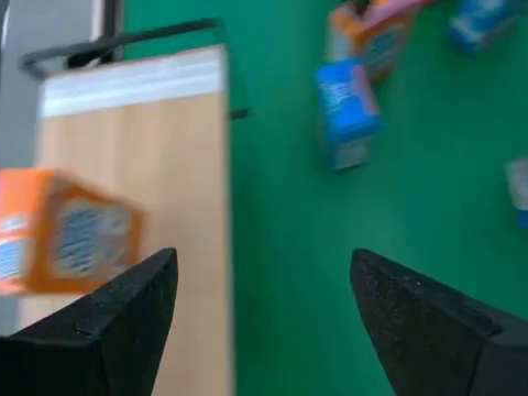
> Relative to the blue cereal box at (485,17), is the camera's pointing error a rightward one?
no
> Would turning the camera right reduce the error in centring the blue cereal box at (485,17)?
yes
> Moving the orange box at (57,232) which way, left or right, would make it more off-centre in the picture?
left
